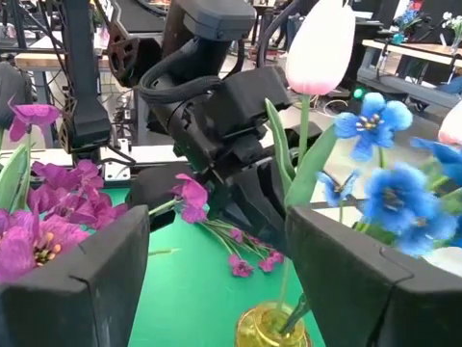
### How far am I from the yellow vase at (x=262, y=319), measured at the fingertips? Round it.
22 centimeters

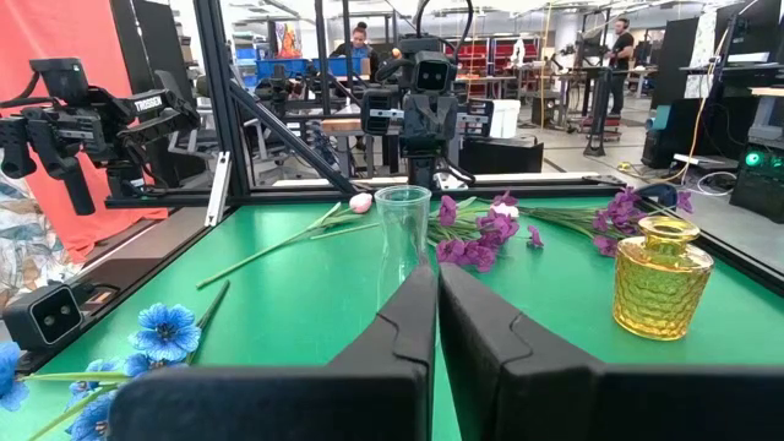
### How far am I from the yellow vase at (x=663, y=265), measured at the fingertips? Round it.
31 centimeters

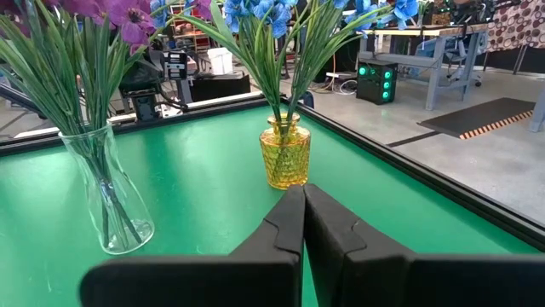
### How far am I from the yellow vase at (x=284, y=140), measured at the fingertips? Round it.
27 centimeters

